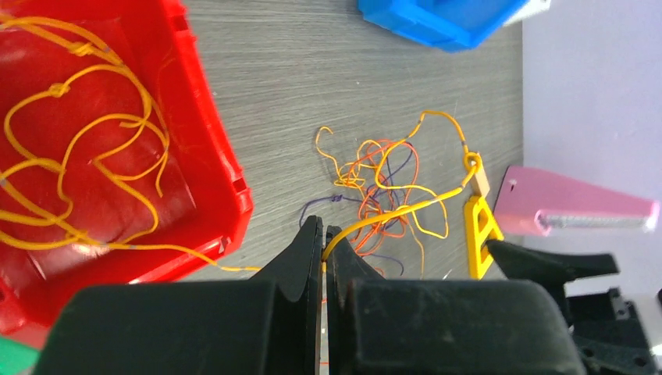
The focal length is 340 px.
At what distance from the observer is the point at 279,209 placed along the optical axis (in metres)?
0.305

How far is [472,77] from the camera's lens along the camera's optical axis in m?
0.499

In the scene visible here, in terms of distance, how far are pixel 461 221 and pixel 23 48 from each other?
51.2cm

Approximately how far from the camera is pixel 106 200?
217 millimetres

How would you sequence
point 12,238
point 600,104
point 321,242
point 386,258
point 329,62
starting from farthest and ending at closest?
point 600,104
point 386,258
point 329,62
point 12,238
point 321,242

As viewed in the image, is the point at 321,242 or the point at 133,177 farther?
the point at 133,177

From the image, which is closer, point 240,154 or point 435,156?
point 240,154

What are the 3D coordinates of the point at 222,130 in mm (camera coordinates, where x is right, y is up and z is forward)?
(-60, 32, 186)

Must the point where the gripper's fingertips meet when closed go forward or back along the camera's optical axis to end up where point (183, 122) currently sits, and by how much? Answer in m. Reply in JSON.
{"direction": "forward", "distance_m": 0.050}

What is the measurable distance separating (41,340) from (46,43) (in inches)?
6.23

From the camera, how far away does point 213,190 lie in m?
0.211

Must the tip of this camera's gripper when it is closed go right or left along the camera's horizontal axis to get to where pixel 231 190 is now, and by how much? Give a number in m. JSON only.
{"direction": "left", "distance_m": 0.054}

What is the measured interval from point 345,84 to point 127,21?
19.8 cm

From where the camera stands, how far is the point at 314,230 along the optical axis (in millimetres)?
126

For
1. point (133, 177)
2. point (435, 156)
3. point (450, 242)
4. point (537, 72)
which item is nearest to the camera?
point (133, 177)

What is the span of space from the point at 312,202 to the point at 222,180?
0.468 feet

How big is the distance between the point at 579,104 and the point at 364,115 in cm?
48.1

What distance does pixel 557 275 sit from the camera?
0.352 meters

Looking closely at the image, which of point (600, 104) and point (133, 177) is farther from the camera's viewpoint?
point (600, 104)

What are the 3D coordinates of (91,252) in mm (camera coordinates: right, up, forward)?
(-153, -41, 214)

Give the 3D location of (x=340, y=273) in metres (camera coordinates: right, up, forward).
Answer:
(0.002, -0.022, 0.086)

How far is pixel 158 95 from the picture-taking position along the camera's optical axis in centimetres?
21.1

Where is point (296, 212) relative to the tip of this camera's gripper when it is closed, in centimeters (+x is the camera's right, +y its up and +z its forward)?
(-2.9, -0.5, 16.8)

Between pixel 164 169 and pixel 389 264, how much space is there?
0.922 ft

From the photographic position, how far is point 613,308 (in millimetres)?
314

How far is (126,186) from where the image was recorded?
22.2cm

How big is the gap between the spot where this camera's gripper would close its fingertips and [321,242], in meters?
0.037
